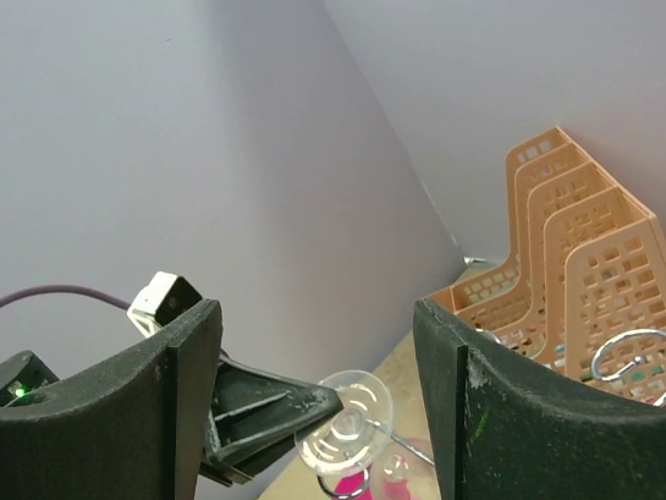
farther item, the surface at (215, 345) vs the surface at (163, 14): surface at (163, 14)
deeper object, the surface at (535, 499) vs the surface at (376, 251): surface at (376, 251)
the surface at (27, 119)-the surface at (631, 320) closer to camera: surface at (631, 320)
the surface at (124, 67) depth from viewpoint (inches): 29.2
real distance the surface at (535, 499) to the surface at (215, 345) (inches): 3.9
